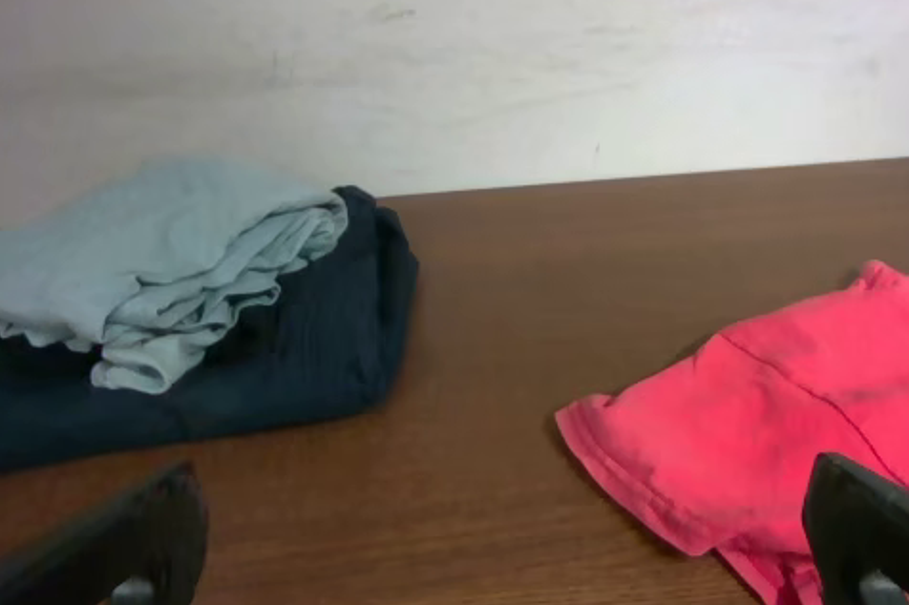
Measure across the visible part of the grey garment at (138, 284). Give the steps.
Physical size ≈ 20.5 cm
Edges: (18, 335), (342, 200)
Size in the image = √((342 − 18)² + (335 − 200)²) = 351 px
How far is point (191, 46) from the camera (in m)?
0.532
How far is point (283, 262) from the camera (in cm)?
39.6
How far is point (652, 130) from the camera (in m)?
0.608
